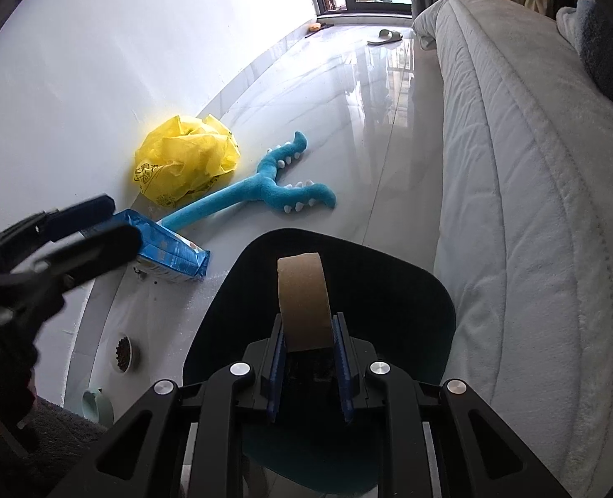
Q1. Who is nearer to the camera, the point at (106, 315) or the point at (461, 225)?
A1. The point at (461, 225)

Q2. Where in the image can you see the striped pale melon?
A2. Not in view

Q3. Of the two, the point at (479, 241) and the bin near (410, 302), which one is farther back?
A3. The bin near (410, 302)

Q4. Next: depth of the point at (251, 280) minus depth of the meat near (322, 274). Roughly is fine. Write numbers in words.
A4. No meat in this image

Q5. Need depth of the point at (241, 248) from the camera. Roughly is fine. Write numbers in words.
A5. Sixty-one centimetres

